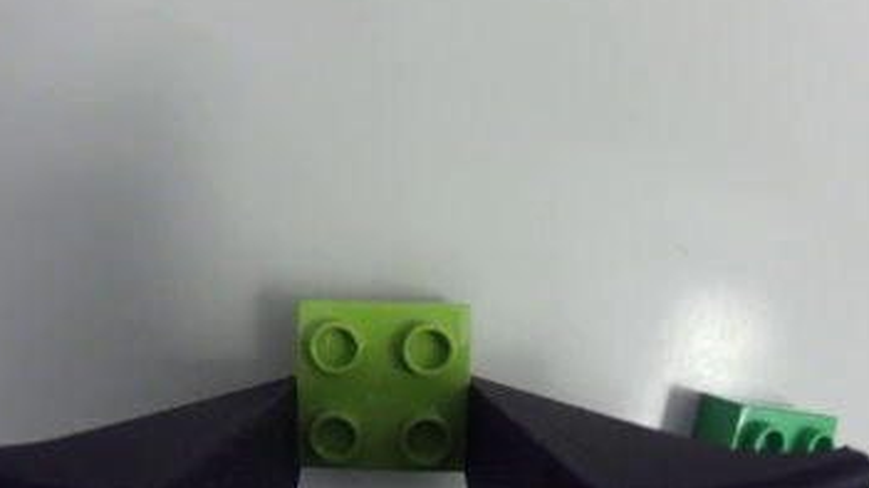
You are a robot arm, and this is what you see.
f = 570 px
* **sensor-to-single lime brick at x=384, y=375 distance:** 10.2 centimetres
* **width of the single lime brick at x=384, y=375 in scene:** 3.2 centimetres
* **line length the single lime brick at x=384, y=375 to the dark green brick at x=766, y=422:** 7.9 centimetres
